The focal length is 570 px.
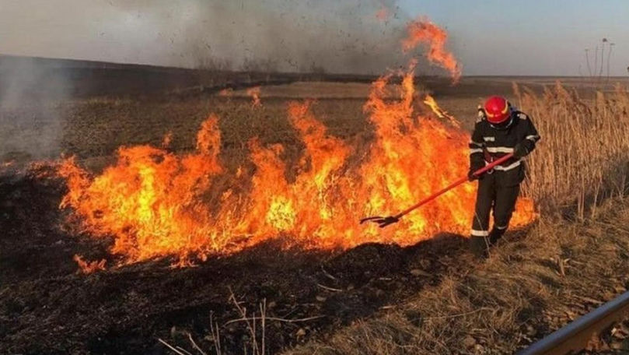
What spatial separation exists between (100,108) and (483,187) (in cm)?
1890

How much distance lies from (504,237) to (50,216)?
21.0 feet

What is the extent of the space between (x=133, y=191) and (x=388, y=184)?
3463 millimetres

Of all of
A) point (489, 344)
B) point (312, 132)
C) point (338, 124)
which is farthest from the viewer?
point (338, 124)

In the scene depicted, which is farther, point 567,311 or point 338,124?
point 338,124

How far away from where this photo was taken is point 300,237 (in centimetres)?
746

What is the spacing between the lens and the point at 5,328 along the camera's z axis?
5.00 m

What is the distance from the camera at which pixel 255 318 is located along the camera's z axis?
474cm

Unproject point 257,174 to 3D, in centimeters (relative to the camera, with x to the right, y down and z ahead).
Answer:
(-80, -4, 804)

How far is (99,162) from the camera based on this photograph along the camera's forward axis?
11.2m

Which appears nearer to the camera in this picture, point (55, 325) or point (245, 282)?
point (55, 325)

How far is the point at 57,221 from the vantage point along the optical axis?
818 centimetres

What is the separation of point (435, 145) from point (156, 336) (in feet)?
16.3

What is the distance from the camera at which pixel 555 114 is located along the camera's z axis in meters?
10.2

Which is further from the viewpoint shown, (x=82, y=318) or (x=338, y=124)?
(x=338, y=124)

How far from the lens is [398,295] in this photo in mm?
5664

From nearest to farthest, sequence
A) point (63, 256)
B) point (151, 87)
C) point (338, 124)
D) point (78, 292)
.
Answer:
point (78, 292) → point (63, 256) → point (151, 87) → point (338, 124)

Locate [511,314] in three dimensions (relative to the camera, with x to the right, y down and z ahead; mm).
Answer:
(1674, 1157, 4844)

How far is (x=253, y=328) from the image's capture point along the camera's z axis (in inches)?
177

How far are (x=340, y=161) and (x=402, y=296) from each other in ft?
9.36

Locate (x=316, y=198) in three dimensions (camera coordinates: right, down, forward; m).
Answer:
(0.03, 0.28, 7.74)

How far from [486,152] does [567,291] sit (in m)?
2.04

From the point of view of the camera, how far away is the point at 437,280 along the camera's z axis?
19.9 feet
